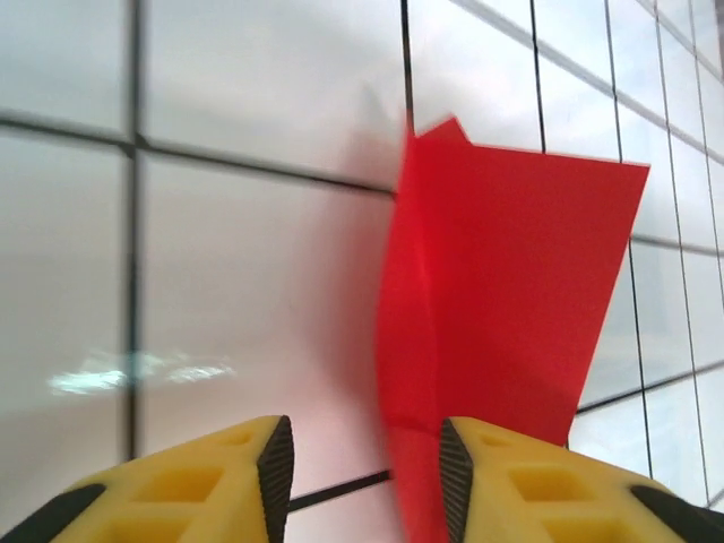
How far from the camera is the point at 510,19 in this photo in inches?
9.13

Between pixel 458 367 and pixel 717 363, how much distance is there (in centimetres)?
36.1

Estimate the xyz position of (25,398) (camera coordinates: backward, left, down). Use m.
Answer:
(-0.095, 0.072, 0.027)

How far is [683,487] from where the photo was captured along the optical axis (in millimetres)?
314

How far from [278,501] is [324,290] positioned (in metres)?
0.071

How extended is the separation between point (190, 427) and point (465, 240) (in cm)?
10.6

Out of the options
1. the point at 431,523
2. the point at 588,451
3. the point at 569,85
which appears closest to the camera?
the point at 431,523

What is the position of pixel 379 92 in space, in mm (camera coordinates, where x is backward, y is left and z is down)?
(-168, -7, -69)

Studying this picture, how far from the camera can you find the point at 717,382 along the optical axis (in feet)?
1.256

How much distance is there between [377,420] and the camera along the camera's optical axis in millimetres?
153

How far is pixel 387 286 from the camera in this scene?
0.160 metres

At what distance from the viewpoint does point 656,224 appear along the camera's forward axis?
13.06 inches

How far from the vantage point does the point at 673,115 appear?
1.249 ft

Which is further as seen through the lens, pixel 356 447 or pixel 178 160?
pixel 356 447

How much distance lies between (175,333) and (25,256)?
0.121ft

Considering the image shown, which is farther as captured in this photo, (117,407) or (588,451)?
(588,451)

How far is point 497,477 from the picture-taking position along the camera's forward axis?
0.066 meters

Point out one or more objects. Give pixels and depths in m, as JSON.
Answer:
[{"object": "red paper plane", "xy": [510, 283], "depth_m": 0.151}]
